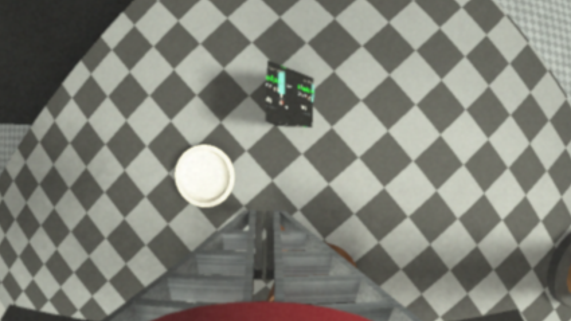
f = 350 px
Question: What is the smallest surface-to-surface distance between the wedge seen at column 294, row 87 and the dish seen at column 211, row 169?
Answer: 5 centimeters.

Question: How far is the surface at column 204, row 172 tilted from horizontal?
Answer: 0 degrees.

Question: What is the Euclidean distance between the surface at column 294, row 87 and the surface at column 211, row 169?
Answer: 11 centimeters.

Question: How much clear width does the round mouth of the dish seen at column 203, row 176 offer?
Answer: 5 centimeters.

